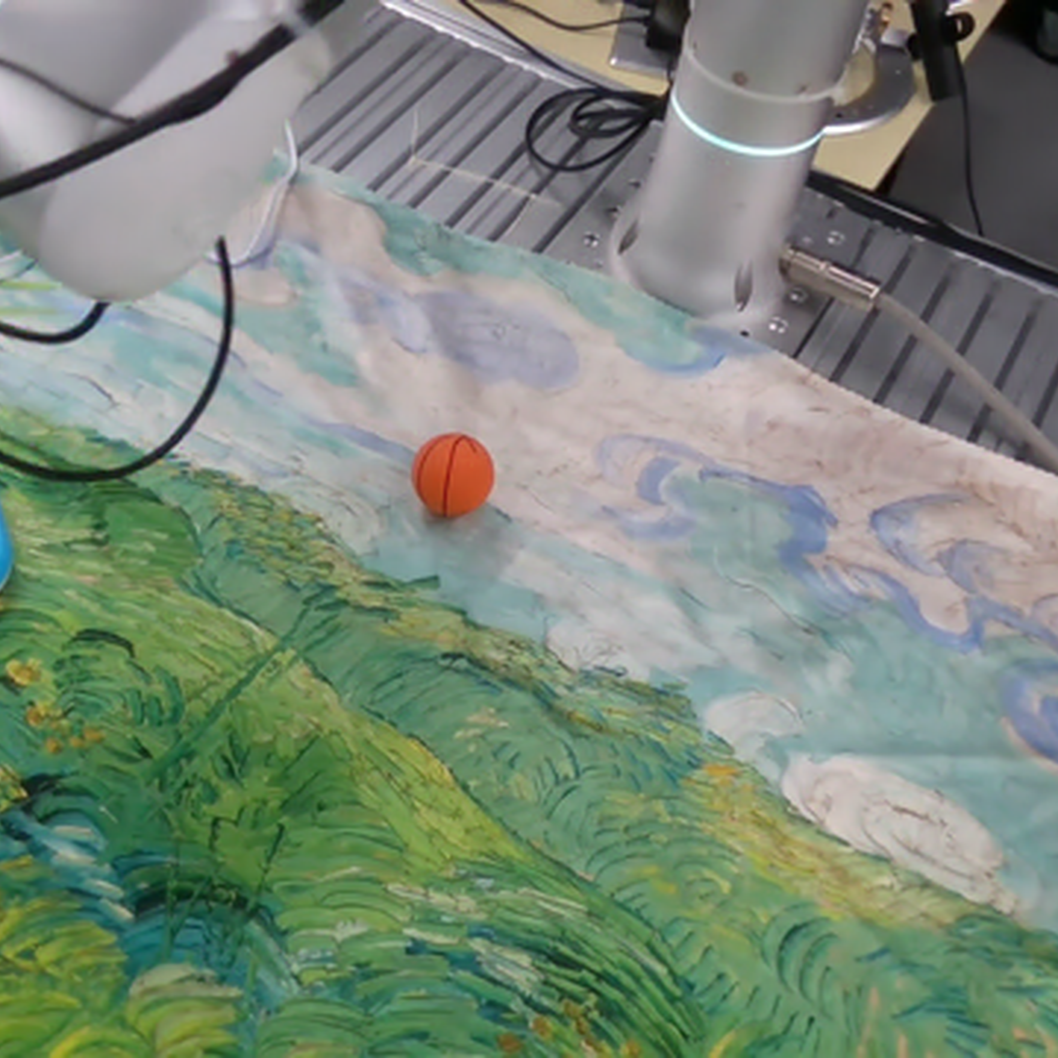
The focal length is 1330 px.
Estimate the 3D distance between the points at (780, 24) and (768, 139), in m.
0.094
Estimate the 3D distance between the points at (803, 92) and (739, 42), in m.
0.063
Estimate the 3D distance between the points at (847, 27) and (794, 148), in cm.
10.0
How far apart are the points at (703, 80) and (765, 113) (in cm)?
5.3
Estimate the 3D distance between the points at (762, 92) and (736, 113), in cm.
2.7
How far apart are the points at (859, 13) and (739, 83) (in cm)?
9.5
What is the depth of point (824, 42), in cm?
94.7
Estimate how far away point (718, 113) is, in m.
1.003
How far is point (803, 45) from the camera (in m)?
0.945
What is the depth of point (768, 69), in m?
0.961
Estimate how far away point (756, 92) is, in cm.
97.7
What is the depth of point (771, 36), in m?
0.942
